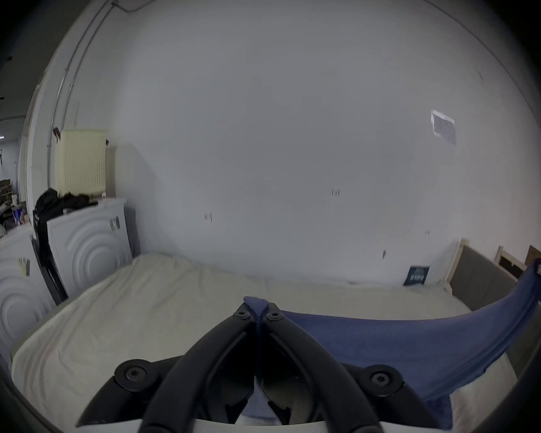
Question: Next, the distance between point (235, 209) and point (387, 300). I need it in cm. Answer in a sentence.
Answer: As the crow flies, point (235, 209) to point (387, 300) is 90.9 centimeters.

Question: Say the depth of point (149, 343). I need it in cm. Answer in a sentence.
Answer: The distance between the lens and point (149, 343) is 35.9 centimeters.

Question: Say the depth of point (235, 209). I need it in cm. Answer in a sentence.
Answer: Point (235, 209) is at a depth of 89.8 centimeters.

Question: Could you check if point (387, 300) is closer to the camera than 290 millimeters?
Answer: No.

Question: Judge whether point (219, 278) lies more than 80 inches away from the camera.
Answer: No.

